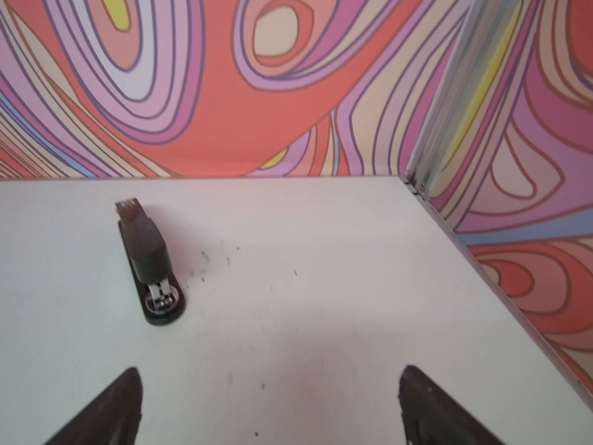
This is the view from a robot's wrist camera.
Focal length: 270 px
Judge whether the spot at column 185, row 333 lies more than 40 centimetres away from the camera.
No.
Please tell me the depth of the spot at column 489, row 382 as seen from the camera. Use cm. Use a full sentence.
The spot at column 489, row 382 is at a depth of 23.6 centimetres.
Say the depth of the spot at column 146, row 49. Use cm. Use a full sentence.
The camera is separated from the spot at column 146, row 49 by 33.8 centimetres.
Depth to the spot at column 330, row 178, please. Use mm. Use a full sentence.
The distance between the lens and the spot at column 330, row 178 is 441 millimetres.
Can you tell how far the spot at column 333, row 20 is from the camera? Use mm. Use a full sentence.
The spot at column 333, row 20 has a depth from the camera of 359 millimetres.
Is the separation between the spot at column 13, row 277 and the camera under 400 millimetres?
Yes.
